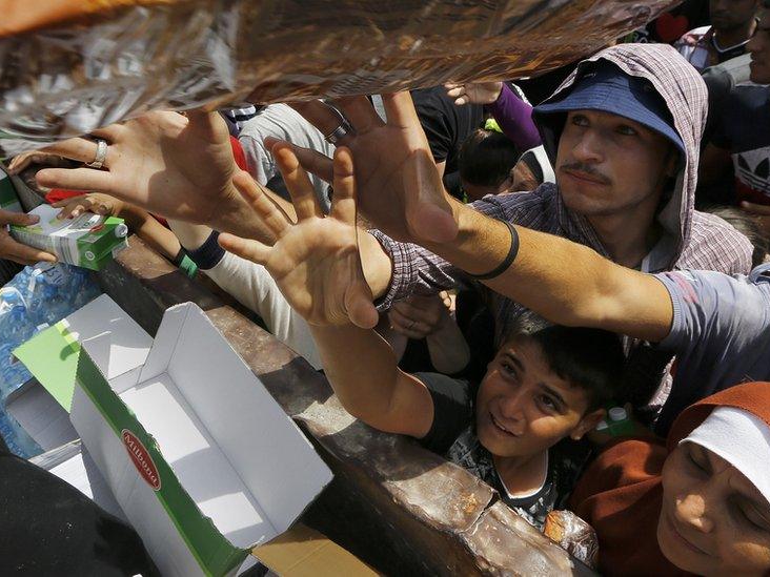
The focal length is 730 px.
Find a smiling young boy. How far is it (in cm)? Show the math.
Position in the image: (441, 405)
Endpoints: (236, 184), (580, 465)
Size in the image = √((580 − 236)² + (465 − 184)²) = 444 px
Actual size ≈ 57.4 cm
Distance from the camera = focal length × actual size ÷ size in the image = 730 × 57.4 ÷ 444 = 94.4 cm
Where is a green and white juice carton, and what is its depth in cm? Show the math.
Position in the image: (75, 237)
Endpoints: (11, 228), (126, 244)
Size in the image = √((126 − 11)² + (244 − 228)²) = 116 px
Actual size ≈ 18.7 cm
Distance from the camera = focal length × actual size ÷ size in the image = 730 × 18.7 ÷ 116 = 117.7 cm
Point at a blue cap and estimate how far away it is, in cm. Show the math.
Position in the image: (616, 100)
Endpoints: (535, 106), (672, 115)
Size in the image = √((672 − 535)² + (115 − 106)²) = 137 px
Actual size ≈ 18.6 cm
Distance from the camera = focal length × actual size ÷ size in the image = 730 × 18.6 ÷ 137 = 99.1 cm
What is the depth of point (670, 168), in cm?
104.4
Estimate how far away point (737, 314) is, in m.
0.92
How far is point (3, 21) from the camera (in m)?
0.37
